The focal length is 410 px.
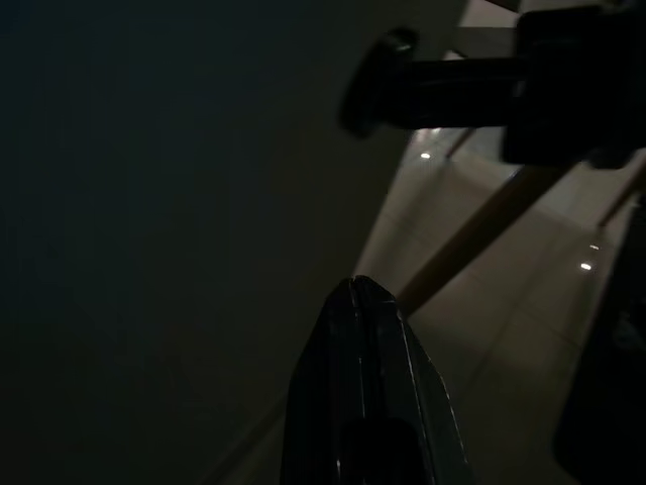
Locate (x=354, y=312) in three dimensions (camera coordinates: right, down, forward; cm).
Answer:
(0.7, 1.4, 8.5)

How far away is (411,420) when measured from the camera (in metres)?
0.066

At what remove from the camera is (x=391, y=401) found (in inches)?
2.70

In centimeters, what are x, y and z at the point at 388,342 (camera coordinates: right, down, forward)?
(1.3, 1.9, 7.7)

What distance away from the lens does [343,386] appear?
7.1 centimetres

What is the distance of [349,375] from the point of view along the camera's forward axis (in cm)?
7.3

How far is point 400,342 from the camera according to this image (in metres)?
0.078

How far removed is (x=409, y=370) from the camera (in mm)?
73

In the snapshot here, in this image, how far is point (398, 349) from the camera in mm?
76

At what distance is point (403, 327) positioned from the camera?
0.081 m

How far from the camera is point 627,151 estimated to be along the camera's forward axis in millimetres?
160

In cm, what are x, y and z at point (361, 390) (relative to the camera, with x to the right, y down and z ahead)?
(0.7, 2.6, 7.1)
